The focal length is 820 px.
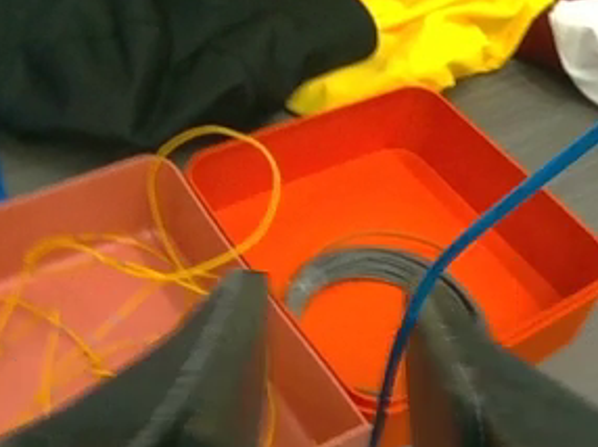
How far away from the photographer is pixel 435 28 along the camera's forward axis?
581 millimetres

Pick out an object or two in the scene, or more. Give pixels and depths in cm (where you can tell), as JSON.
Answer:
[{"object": "bright orange tray", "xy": [519, 216]}, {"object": "grey coil", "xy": [362, 268], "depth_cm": 48.5}]

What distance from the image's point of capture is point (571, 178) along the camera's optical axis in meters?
0.575

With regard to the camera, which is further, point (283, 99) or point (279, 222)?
point (283, 99)

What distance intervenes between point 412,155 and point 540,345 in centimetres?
17.8

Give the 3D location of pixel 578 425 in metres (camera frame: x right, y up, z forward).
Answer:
(0.028, -0.020, 0.080)

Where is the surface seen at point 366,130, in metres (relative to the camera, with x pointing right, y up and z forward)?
(0.045, 0.061, 0.536)

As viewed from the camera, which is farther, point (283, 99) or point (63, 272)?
point (283, 99)

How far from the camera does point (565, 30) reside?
59.4cm

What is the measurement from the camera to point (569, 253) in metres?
0.473

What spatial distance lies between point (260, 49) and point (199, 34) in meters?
0.053

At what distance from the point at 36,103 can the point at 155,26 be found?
3.38 inches

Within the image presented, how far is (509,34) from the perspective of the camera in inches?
24.74

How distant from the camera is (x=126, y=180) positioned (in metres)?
0.451

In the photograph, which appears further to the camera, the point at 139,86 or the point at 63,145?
the point at 63,145

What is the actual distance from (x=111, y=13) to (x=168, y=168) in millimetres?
125

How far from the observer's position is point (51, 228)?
0.446m

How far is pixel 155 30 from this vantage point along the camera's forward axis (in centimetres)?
50.7
